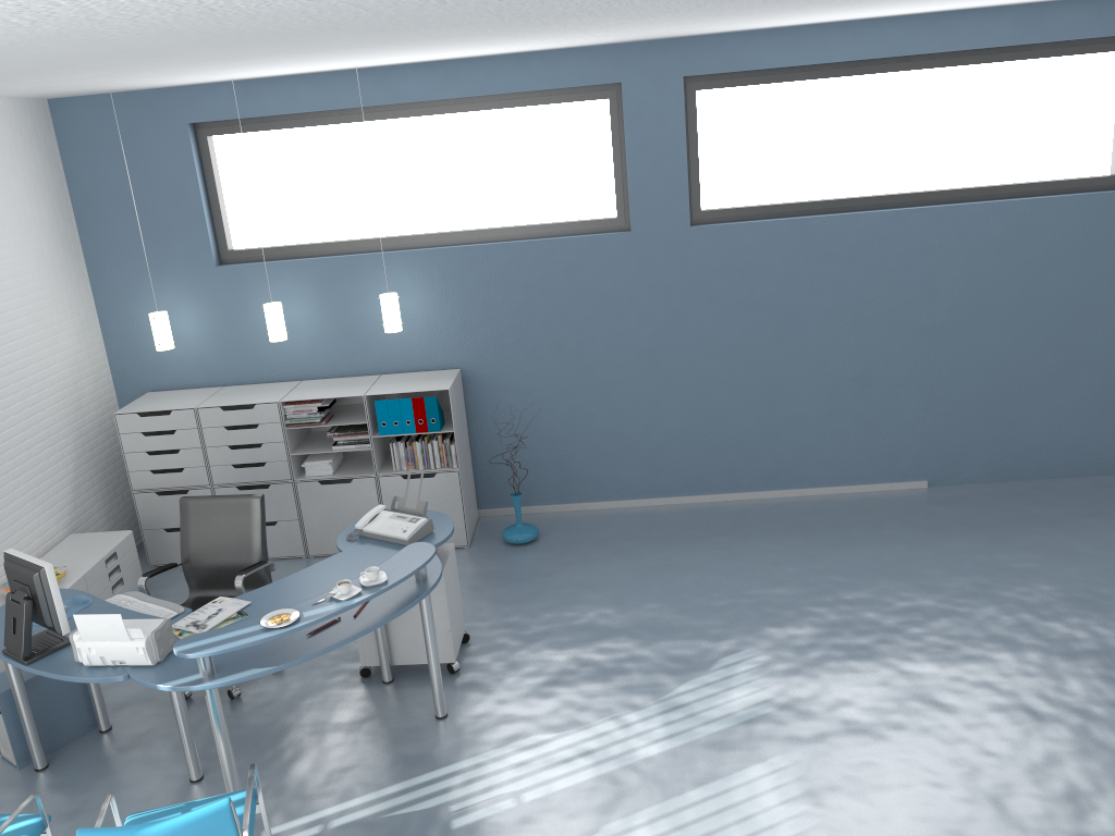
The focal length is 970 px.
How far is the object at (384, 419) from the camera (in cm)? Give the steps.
Endpoints: (382, 399), (387, 435)
Physical size: about 24.6 cm
Size in pixels = sqrt((387 - 382)^2 + (435 - 399)^2) = 36 px
Distance = focal length * physical size / size in pixels = 970 * 24.6 / 36 = 662.8 cm
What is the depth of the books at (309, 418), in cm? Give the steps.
Endpoints: (284, 422), (333, 416)
Physical size: about 33.5 cm
Size in pixels = sqrt((333 - 284)^2 + (422 - 416)^2) = 49 px
Distance = focal length * physical size / size in pixels = 970 * 33.5 / 49 = 663.2 cm
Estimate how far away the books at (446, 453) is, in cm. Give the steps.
Endpoints: (445, 434), (447, 467)
Physical size: about 22.6 cm
Size in pixels = sqrt((447 - 445)^2 + (467 - 434)^2) = 33 px
Distance = focal length * physical size / size in pixels = 970 * 22.6 / 33 = 664.3 cm
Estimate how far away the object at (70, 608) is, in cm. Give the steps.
Endpoints: (41, 625), (85, 594)
Physical size: about 25.6 cm
Size in pixels = sqrt((85 - 41)^2 + (625 - 594)^2) = 54 px
Distance = focal length * physical size / size in pixels = 970 * 25.6 / 54 = 459.9 cm
